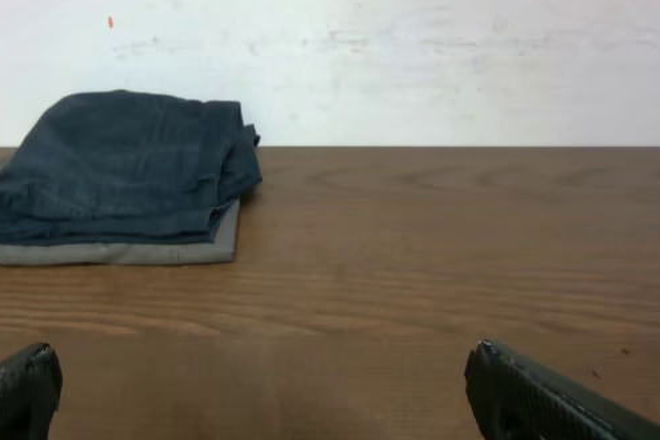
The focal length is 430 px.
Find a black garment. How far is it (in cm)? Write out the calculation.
Position in the image: (131, 168)
Edges: (5, 168), (258, 166)
Size in the image = √((258 − 5)² + (168 − 166)²) = 253 px
Actual size ≈ 24.5 cm
Distance from the camera = focal length × actual size ÷ size in the image = 430 × 24.5 ÷ 253 = 41.6 cm
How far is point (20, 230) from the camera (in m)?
0.375
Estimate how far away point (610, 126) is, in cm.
60.1
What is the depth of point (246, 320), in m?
0.332
